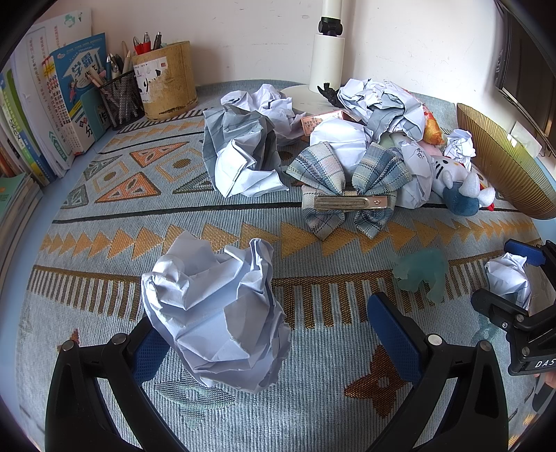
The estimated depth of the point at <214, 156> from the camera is 14.2 cm.
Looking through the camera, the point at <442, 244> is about 13.0 cm away.
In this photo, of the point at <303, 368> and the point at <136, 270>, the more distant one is the point at <136, 270>.
